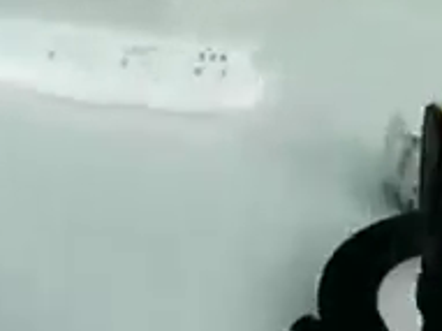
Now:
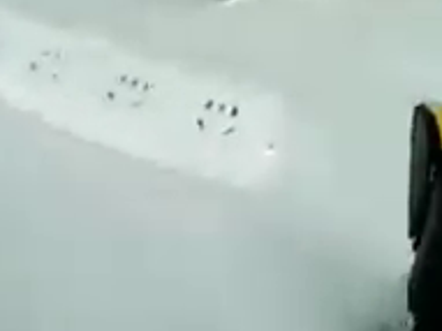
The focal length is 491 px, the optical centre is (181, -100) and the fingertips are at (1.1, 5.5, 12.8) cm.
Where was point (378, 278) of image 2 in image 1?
[369, 157]
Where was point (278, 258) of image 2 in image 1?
[263, 180]
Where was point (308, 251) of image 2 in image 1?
[293, 162]
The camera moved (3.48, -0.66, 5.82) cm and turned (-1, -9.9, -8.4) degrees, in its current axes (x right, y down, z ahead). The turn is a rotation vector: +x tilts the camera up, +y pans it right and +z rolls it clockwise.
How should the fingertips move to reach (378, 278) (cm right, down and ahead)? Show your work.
Same point in image 1: (369, 157)
Lens distortion: too large to triangulate
Depth ≈ 14.3 cm
Right of the camera ≈ 8.0 cm
Down from the camera ≈ 15.4 cm
Offset = (right, down, depth) - fingertips = (8.0, 15.4, 14.3) - (1.1, 5.5, 12.8) = (6.9, 9.9, 1.5) cm
Is that point where the fingertips would close? no
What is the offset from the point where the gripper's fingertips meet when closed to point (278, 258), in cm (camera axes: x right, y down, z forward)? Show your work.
Same point in image 1: (263, 180)
Lens distortion: too large to triangulate
Depth ≈ 15.7 cm
Right of the camera ≈ 4.0 cm
Down from the camera ≈ 14.5 cm
Offset = (right, down, depth) - fingertips = (4.0, 14.5, 15.7) - (1.1, 5.5, 12.8) = (2.9, 9.0, 2.9) cm
Is that point where the fingertips would close? no
